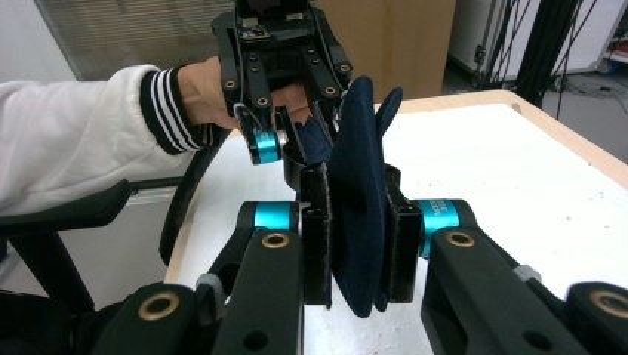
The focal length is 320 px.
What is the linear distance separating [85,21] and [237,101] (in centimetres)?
208.5

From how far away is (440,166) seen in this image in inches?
17.01

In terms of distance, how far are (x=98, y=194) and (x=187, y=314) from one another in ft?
1.414

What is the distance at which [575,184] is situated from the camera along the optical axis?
38.3cm

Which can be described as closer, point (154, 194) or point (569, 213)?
point (569, 213)

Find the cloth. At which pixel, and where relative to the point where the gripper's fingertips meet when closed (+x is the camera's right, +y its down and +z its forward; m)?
(362, 170), offset (0.003, -0.008, -0.030)

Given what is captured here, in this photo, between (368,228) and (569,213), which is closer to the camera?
(368,228)

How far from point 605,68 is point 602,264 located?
102.19 inches

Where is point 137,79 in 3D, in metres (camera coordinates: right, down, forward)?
(-0.154, -0.085, 0.277)

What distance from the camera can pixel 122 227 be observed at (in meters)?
1.455

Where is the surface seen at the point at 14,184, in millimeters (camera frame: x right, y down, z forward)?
(-292, 7, 311)

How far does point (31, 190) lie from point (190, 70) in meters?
0.215

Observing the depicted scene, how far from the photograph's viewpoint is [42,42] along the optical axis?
5.296 ft

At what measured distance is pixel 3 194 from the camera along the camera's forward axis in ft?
1.034

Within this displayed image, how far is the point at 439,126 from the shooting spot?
0.516m

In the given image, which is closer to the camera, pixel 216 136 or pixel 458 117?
pixel 216 136

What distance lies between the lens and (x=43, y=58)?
1.625 meters

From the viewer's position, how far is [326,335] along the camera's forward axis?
0.262 m
